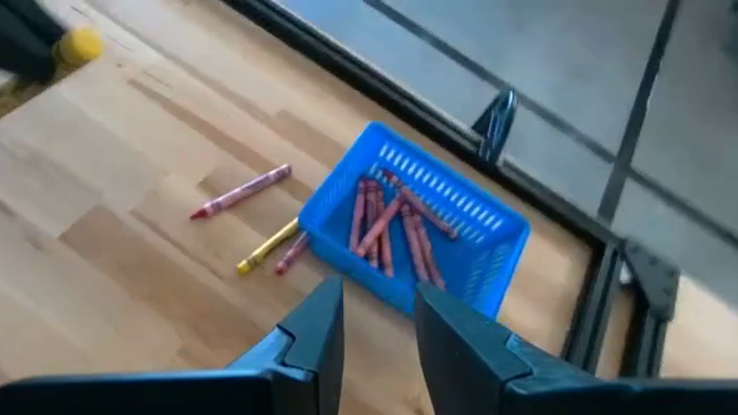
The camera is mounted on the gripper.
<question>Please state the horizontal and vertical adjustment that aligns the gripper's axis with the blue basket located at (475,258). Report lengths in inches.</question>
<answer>3.8 inches to the right, then 3.8 inches down</answer>
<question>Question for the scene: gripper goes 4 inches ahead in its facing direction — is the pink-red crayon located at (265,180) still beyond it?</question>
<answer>Yes</answer>
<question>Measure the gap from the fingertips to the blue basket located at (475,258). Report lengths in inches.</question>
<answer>10.5 inches</answer>
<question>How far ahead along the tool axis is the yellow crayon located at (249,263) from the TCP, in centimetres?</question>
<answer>18.6 centimetres</answer>
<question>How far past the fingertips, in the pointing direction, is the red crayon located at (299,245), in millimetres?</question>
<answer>206 millimetres</answer>
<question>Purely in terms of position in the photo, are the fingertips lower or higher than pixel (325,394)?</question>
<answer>Higher</answer>
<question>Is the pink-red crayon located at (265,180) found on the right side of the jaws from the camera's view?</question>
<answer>No</answer>
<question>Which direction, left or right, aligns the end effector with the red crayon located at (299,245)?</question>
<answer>Left</answer>
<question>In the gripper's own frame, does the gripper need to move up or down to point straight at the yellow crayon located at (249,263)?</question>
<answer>Down</answer>
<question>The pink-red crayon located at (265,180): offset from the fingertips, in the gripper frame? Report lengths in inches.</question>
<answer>3.3 inches to the left, then 1.2 inches down, then 9.5 inches forward</answer>
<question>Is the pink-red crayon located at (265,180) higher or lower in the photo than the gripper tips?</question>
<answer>Higher</answer>
